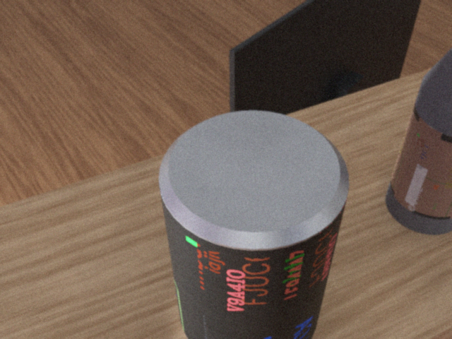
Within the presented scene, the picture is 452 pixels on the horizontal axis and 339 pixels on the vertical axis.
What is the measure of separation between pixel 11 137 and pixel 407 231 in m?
1.065

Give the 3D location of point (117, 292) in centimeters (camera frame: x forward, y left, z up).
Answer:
(28.2, 6.0, -6.9)

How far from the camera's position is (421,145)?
0.270m

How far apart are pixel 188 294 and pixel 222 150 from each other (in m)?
0.064

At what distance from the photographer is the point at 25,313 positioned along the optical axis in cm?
27.3

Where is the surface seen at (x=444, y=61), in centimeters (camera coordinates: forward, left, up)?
(25.1, -10.8, 5.4)

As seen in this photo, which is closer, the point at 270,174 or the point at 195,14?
the point at 270,174

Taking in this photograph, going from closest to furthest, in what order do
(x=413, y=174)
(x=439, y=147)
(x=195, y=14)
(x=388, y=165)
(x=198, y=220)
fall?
(x=198, y=220) < (x=439, y=147) < (x=413, y=174) < (x=388, y=165) < (x=195, y=14)

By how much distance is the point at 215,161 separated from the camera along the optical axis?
7.75 inches

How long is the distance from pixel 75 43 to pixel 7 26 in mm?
250

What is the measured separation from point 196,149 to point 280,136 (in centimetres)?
3.4

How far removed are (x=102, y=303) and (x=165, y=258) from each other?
0.143ft

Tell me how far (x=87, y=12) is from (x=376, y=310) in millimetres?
1524

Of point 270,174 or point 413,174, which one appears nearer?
point 270,174

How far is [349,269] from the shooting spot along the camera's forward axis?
29.0 centimetres

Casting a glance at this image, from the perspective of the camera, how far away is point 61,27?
5.005 ft

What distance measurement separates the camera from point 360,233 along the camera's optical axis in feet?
1.012

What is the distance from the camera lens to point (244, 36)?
58.08 inches

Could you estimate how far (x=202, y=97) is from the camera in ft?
4.179

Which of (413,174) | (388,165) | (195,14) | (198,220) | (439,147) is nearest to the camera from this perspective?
(198,220)

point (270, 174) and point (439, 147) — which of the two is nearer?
point (270, 174)

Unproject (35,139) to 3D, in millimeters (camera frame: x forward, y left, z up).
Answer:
(1169, 440, 69)

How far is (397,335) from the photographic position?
0.262 metres
